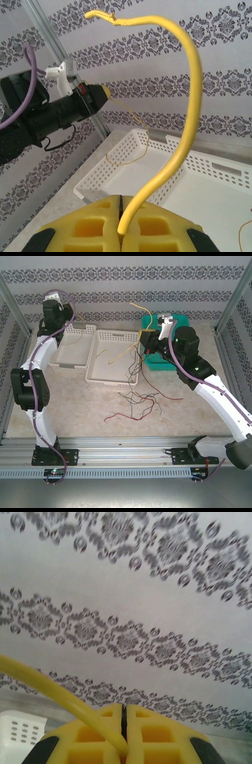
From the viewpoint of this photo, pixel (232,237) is forty-two centimetres away.
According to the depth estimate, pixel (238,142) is fifty-nine centimetres from the camera.
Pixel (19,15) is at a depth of sixty-seven centimetres.
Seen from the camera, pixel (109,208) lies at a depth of eight centimetres.
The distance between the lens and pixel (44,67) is seventy-five centimetres.
